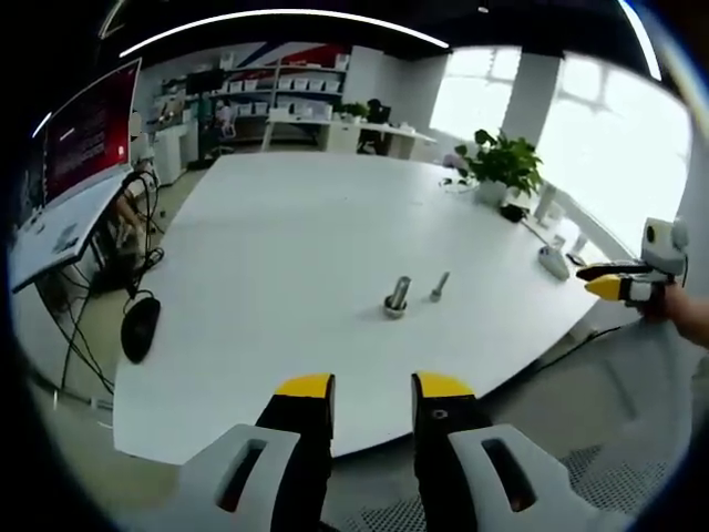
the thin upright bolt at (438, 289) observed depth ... 39.6 cm
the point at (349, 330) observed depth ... 32.5 cm
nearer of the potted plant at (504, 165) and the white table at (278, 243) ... The white table
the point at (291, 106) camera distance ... 403.2 cm
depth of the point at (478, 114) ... 290.6 cm
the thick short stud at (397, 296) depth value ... 33.8 cm
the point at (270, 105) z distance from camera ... 381.2 cm
